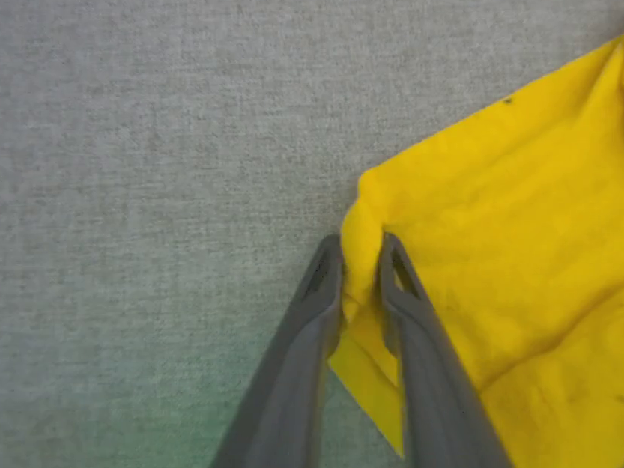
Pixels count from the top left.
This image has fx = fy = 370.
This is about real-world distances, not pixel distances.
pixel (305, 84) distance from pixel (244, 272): 2 inches
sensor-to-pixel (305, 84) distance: 4 inches
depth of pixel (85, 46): 4 inches
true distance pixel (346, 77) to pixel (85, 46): 3 inches
